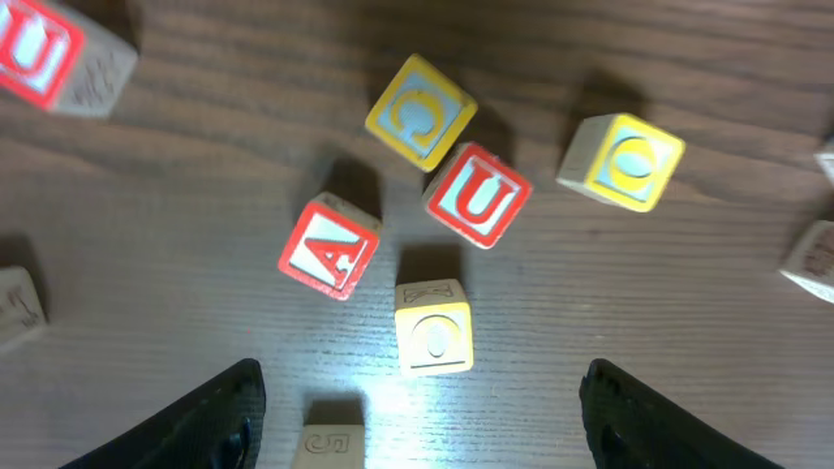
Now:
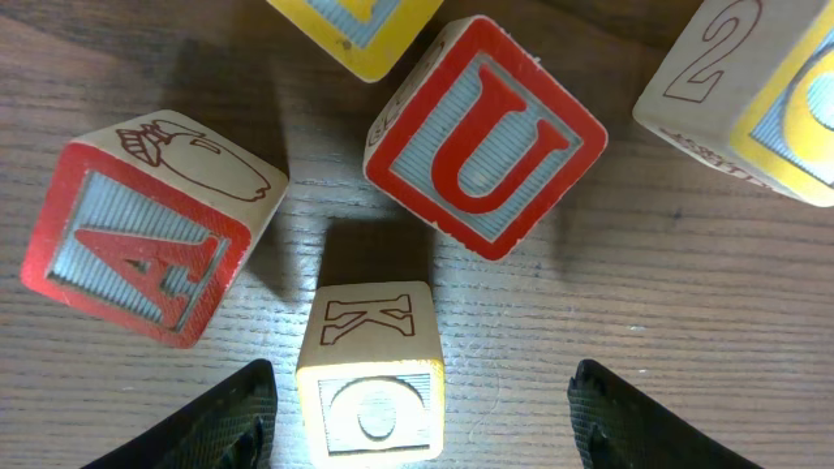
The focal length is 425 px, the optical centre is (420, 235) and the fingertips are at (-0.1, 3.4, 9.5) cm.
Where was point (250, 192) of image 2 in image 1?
[372, 224]
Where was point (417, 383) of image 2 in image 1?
[456, 319]
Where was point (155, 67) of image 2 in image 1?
[321, 173]
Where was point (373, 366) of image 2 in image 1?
[433, 308]
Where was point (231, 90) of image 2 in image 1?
[355, 181]
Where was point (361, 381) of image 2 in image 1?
[427, 318]
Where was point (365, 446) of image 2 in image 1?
[430, 361]
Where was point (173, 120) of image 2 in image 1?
[332, 196]
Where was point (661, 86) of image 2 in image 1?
[566, 164]
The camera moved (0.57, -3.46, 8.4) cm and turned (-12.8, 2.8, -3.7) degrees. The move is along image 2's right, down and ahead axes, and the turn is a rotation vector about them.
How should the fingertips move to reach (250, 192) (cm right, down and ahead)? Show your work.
Same point in image 1: (372, 224)
Lens distortion: small
Without the rotation = (372, 224) rotated by (12.8, -2.8, 3.7) degrees = (353, 122)
Shift in x = 353 - 250 = 103 px
Pixels from centre = 353 - 420 = -67 px
Depth = (focal length · move right - pixels from centre · move ahead) / shift = (425 · 0.57 - (-67) · 8.4) / 103 = (242.25 - (-562.8)) / 103 = 805.05 / 103 = 7.8 cm
Right of the camera = (x - centre x) · depth / focal length = (250 - 420) · 7.8 / 425 = -3.1 cm
Down from the camera = (y - centre y) · depth / focal length = (192 - 235) · 7.8 / 425 = -0.8 cm
From the fingertips = (right, down, depth) - fingertips = (-3.1, -0.8, 7.8) - (-0.1, 3.4, 9.5) = (-3.0, -4.2, -1.7) cm
Between the fingers? no
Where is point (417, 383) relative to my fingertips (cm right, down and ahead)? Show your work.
Same point in image 1: (456, 319)
Lens distortion: small
Without the rotation = (456, 319) rotated by (12.8, -2.8, 3.7) degrees = (432, 224)
Shift in y = 224 - 383 = -159 px
Pixels from centre = 224 - 235 = -11 px
Depth = (focal length · move down - pixels from centre · move ahead) / shift = (425 · (-3.46) - (-11) · 8.4) / (-159) = (-1470.5 - (-92.4)) / (-159) = -1378.1 / (-159) = 8.7 cm
Right of the camera = (x - centre x) · depth / focal length = (417 - 420) · 8.7 / 425 = -0.1 cm
Down from the camera = (y - centre y) · depth / focal length = (383 - 235) · 8.7 / 425 = 3.0 cm
From the fingertips = (right, down, depth) - fingertips = (-0.1, 3.0, 8.7) - (-0.1, 3.4, 9.5) = (0.0, -0.4, -0.8) cm
Between the fingers? yes
